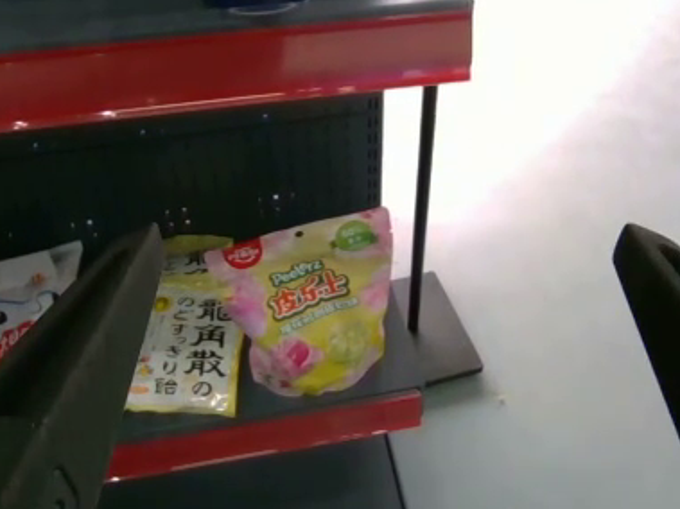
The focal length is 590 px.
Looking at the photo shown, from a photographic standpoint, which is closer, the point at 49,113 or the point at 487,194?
the point at 49,113

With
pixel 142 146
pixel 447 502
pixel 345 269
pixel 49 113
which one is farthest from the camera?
pixel 447 502

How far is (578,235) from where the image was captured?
173.6cm

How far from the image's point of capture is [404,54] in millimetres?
352

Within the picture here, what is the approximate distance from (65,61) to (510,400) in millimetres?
1231

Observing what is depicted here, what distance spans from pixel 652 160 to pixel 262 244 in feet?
6.071

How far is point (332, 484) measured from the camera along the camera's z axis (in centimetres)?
104.5

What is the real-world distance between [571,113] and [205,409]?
1.940 m

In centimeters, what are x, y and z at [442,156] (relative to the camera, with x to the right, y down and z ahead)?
(34.5, -32.9, 200.3)

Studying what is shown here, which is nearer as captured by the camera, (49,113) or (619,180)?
(49,113)

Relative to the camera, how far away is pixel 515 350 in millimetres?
1434

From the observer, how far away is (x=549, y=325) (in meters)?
1.487

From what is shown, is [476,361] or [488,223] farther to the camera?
[488,223]

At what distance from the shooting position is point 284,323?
591 mm

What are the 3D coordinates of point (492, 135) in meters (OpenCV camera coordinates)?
(0.534, -0.417, 2.081)

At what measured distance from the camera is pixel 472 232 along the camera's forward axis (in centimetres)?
174.6

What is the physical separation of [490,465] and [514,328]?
1.219 feet

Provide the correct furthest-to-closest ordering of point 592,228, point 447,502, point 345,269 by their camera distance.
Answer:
point 592,228, point 447,502, point 345,269

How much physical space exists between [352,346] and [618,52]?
234.2 centimetres

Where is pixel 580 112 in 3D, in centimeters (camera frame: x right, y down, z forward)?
(87.8, -52.1, 216.8)

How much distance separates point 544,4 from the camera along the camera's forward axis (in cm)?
279.5

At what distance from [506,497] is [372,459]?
1.064 ft

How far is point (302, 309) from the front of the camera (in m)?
0.591
